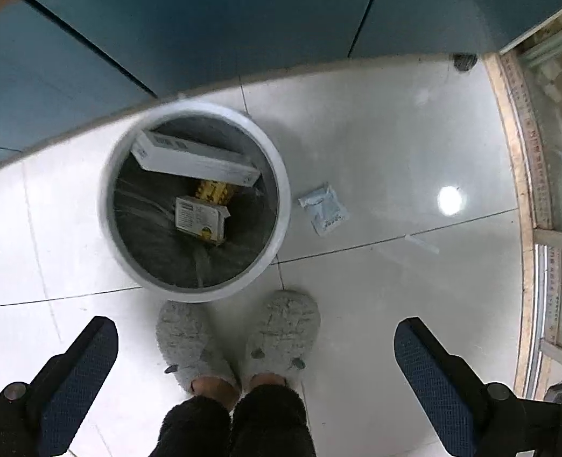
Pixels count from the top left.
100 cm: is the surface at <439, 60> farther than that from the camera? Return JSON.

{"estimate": false}

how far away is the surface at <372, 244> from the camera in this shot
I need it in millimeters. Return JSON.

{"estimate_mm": 657}

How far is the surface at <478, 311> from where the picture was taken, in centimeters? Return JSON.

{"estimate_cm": 67.1}

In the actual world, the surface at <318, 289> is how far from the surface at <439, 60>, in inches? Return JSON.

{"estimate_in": 22.5}

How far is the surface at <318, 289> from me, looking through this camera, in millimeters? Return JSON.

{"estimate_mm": 659}

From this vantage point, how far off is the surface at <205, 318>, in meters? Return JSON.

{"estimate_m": 0.643}

